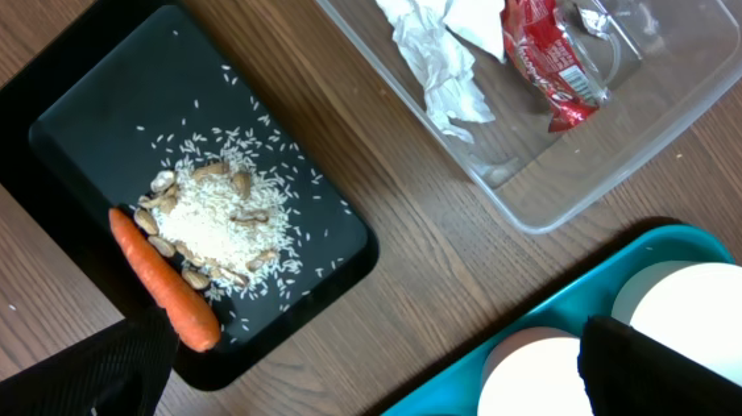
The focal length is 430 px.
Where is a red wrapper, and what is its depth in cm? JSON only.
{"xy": [539, 48], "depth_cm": 31.0}
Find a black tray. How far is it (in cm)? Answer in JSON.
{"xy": [120, 75], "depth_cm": 33.1}
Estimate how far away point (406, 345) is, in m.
0.358
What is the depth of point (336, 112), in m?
0.337
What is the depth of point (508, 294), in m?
0.353
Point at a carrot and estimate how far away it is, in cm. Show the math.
Position in the image: (194, 321)
Edges: (117, 209), (211, 346)
Size in pixels = sqrt((211 - 117)^2 + (346 - 209)^2) = 166 px
Actual size: about 13.0 cm
Distance from the camera = focal length * actual size / size in pixels = 430 * 13.0 / 166 = 33.7 cm
